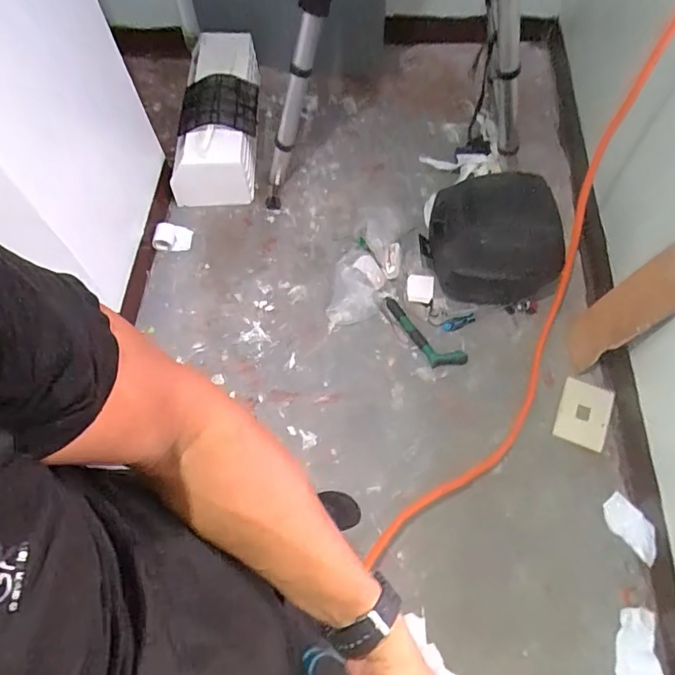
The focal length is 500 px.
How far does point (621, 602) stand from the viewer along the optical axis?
1249 millimetres

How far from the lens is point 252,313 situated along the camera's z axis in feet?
5.48

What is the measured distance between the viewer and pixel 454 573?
4.349 feet

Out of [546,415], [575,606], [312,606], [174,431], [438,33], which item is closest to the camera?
[174,431]

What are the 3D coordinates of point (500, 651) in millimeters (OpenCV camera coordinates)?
(398, 767, 1227)

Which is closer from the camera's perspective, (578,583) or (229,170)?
(578,583)

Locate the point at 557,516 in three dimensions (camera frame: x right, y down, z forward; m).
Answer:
(0.602, 0.489, 1.371)

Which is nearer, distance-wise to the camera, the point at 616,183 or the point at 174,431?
the point at 174,431

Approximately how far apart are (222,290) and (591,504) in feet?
4.25

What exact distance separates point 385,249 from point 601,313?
0.69m

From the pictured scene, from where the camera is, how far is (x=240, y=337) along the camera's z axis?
1.62 meters

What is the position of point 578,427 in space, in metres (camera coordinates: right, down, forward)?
(0.717, 0.268, 1.491)

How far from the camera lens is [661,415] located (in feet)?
4.73

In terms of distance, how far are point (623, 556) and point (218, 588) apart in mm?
1324

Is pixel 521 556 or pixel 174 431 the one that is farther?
pixel 521 556

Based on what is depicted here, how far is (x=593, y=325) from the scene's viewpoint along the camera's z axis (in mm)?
1480

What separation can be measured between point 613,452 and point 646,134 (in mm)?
929

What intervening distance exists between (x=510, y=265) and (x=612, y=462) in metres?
0.66

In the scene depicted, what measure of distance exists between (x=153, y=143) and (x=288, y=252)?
55.4 cm

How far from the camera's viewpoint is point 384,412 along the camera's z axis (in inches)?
60.06

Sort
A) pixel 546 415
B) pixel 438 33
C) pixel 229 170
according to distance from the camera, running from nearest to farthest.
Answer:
pixel 546 415
pixel 229 170
pixel 438 33

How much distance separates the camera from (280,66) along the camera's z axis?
1946 millimetres

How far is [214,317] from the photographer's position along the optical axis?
5.459 ft
